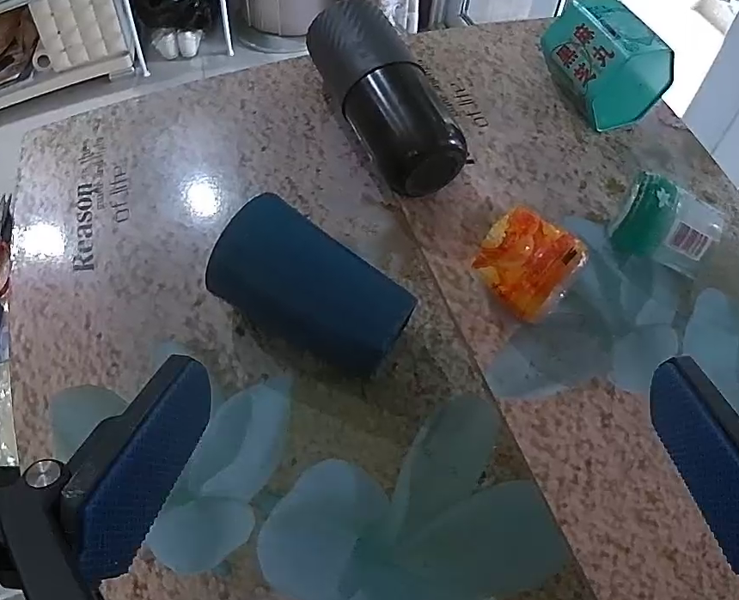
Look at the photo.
> Depth reading at the spot at pixel <33, 106>, in inches? Roughly is fine. Say it as you would aloud.
fifty-eight inches
> I'd like the distance from the camera to the spot at pixel <81, 339>. Measure in inches. Roughly is fine. Say it as you would aloud.
fourteen inches
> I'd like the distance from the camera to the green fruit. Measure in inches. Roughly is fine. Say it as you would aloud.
no green fruit in this image
> Point to the dark blue cup.
<307, 293>
> Locate a teal hexagonal tin with one point.
<609, 61>
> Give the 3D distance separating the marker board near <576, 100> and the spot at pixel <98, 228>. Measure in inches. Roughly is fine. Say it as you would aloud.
not visible
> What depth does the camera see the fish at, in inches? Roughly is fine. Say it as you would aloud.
no fish visible
